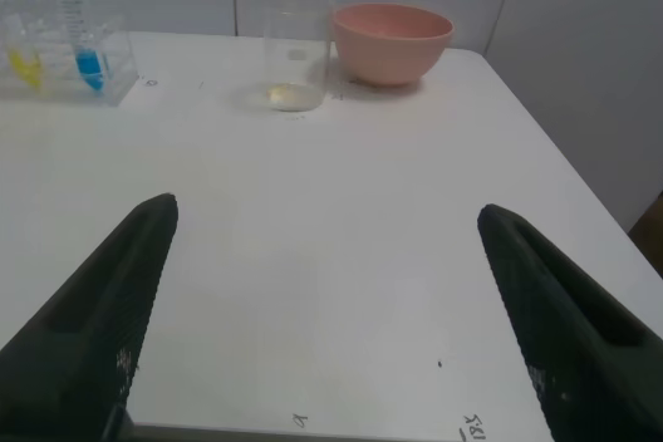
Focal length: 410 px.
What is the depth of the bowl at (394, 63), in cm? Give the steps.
Physical span: about 12.5 cm
Edges: (337, 45), (446, 45)
Span in pixels = 446 - 337 = 109 px
Distance from the camera = focal length * physical span / span in pixels = 410 * 12.5 / 109 = 47.0 cm
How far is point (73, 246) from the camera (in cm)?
29.9
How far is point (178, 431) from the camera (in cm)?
20.9
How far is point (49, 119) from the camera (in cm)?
43.4
